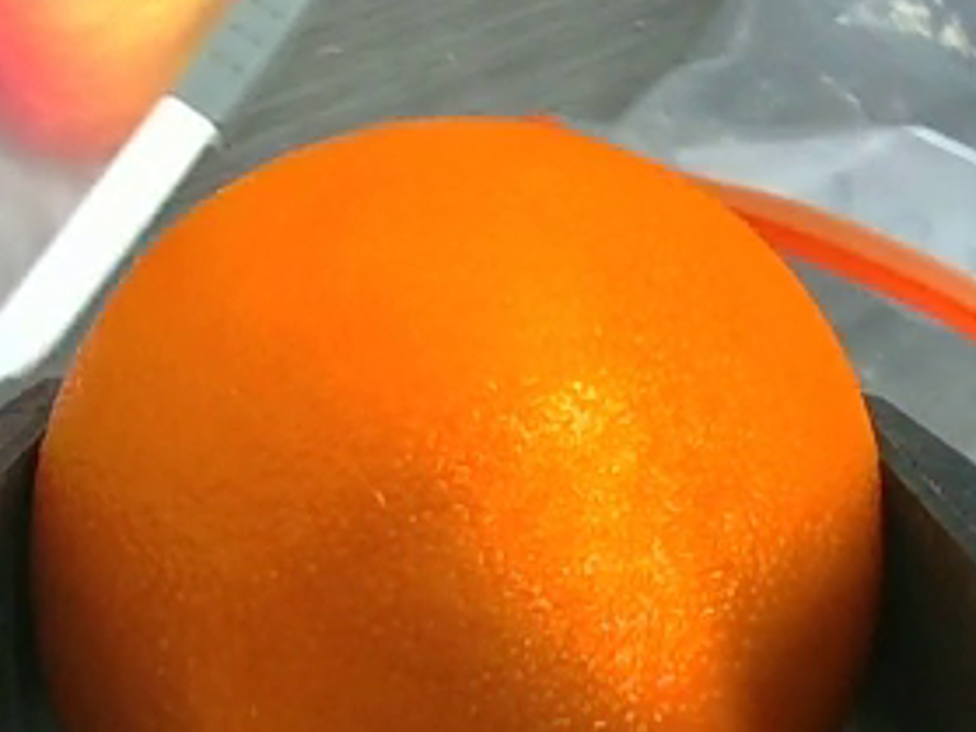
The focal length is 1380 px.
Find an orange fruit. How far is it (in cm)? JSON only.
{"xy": [460, 537], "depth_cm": 9.8}
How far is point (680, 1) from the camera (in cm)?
35.4
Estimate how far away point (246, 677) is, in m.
0.099
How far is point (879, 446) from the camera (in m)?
0.123
